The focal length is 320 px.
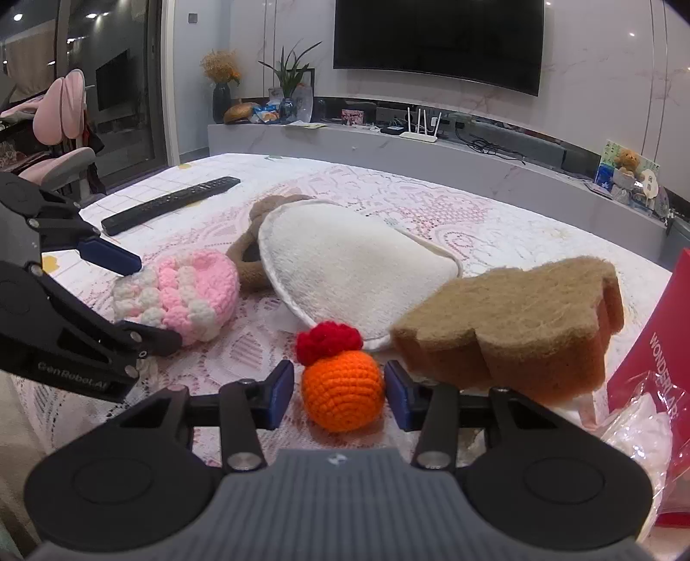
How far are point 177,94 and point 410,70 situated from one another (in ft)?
5.51

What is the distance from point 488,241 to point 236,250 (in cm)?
26.4

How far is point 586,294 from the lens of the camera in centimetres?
9.5

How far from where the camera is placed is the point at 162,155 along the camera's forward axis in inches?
81.62

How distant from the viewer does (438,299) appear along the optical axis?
0.18m

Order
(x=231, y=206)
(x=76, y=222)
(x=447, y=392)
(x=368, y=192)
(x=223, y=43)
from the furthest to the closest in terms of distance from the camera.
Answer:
1. (x=223, y=43)
2. (x=368, y=192)
3. (x=231, y=206)
4. (x=76, y=222)
5. (x=447, y=392)

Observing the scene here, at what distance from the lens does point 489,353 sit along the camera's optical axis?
111mm

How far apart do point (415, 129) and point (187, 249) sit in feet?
5.47

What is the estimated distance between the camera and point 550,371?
0.09 m

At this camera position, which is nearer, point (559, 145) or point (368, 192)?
point (368, 192)

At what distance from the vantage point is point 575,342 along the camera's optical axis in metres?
0.08

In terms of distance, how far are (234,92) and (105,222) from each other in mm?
2303

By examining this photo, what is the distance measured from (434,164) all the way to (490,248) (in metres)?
1.36

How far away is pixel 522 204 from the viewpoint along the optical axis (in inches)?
53.57

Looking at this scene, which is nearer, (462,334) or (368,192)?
(462,334)

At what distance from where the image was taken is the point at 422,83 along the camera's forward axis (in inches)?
58.23

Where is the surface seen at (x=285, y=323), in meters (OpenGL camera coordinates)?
(-0.037, -0.021, -0.214)

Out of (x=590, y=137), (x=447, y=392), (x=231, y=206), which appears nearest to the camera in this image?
(x=447, y=392)

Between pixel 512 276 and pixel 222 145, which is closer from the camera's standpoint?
pixel 512 276

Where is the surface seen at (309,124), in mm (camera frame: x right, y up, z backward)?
(-188, 1037, -1803)

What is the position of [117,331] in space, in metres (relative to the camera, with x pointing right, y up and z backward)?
(-0.106, -0.019, -0.126)

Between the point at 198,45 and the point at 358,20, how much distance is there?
1.30 m

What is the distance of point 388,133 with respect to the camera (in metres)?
1.58
